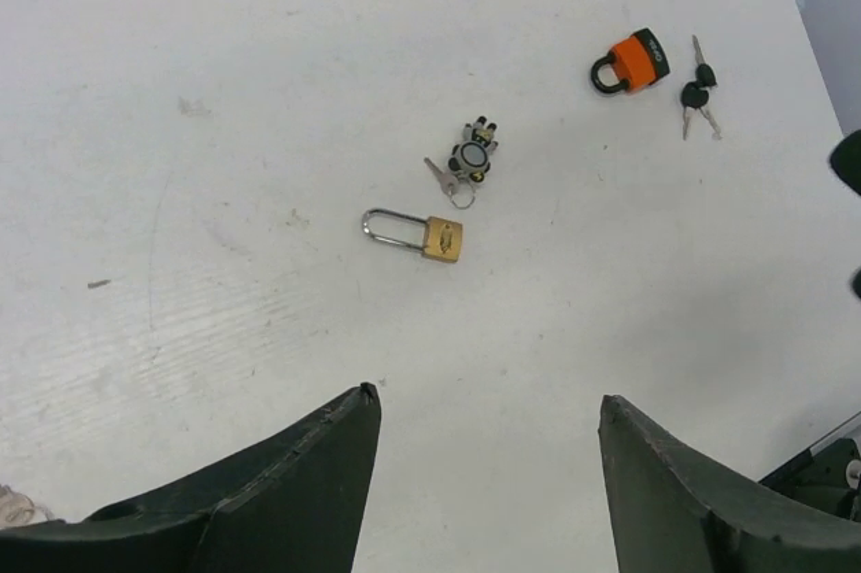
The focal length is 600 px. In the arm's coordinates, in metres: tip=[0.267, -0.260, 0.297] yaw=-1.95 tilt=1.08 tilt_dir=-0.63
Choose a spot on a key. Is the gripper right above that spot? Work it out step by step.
Key: at (11, 506)
Spot straight below the gripper: (329, 412)
Gap right in the image ≈ -0.174 m
Gap up in the image ≈ -0.055 m
Image right, in the arm's axes = (cos(yaw), sin(yaw)) = (cos(-1.95), sin(-1.95)) = (-0.370, -0.929)
Image up, in the arm's axes = (-sin(yaw), cos(yaw)) = (0.929, -0.370)
Move = gap right × image right + gap up × image up = -0.174 × (-0.370, -0.929) + (-0.055) × (0.929, -0.370) = (0.013, 0.182) m
Goal = tip + move = (0.267, -0.260) + (0.013, 0.182) = (0.280, -0.078) m
Distance to move = √(0.013² + 0.182²) = 0.182 m
Lined up (within 0.02 m)? 0.182 ≥ 0.02, so no
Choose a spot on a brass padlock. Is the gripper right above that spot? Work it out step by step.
Brass padlock: at (439, 247)
Spot straight below the gripper: (329, 412)
Gap right in the image ≈ 0.071 m
Gap up in the image ≈ 0.123 m
Image right, in the arm's axes = (cos(yaw), sin(yaw)) = (cos(-1.95), sin(-1.95)) = (-0.370, -0.929)
Image up, in the arm's axes = (-sin(yaw), cos(yaw)) = (0.929, -0.370)
Move = gap right × image right + gap up × image up = 0.071 × (-0.370, -0.929) + 0.123 × (0.929, -0.370) = (0.088, -0.111) m
Goal = tip + move = (0.267, -0.260) + (0.088, -0.111) = (0.355, -0.371) m
Distance to move = √(0.088² + (-0.111)²) = 0.142 m
Lined up (within 0.02 m)? 0.142 ≥ 0.02, so no
